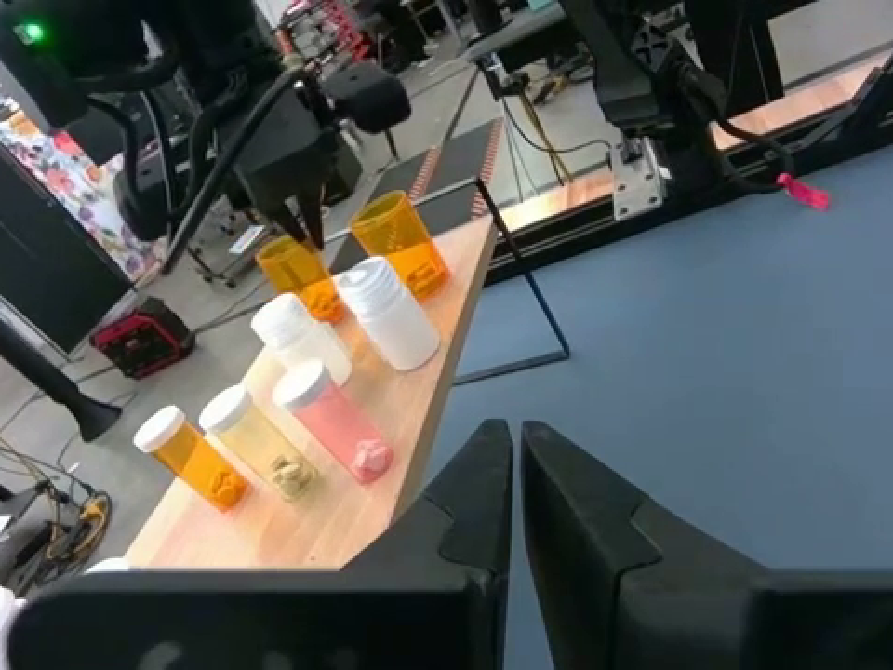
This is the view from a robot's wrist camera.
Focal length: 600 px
Q: When pixel columns are numbered from the left, which object has the smaller column index, the white cap @ x=160, y=427 or the white bottle @ x=384, y=306?
A: The white cap.
Q: Approaching the white bottle @ x=384, y=306 to sweep it apart from the white cap @ x=160, y=427: come at it from the right or left, in camera terms?
A: Left.
